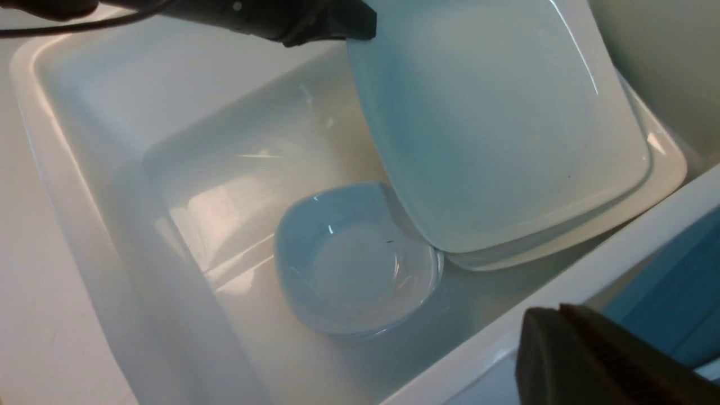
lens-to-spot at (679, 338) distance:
41.5 centimetres
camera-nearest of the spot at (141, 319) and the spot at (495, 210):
The spot at (141, 319)
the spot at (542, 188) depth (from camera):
45.1 centimetres
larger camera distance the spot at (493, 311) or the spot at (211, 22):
The spot at (493, 311)
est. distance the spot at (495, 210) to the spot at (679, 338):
17.8 centimetres
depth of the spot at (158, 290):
36.2 centimetres
